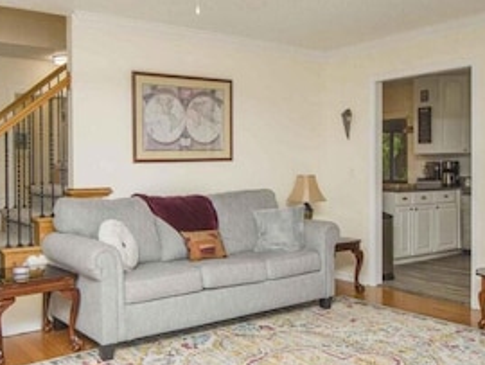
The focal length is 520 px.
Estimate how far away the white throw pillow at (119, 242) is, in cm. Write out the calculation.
Edge pixels: (101, 223), (138, 263)
True span ≈ 37.9 cm
Span in the image = √((138 − 101)² + (263 − 223)²) = 54 px
Distance from the camera = focal length × true span ÷ span in the image = 520 × 37.9 ÷ 54 = 365.0 cm
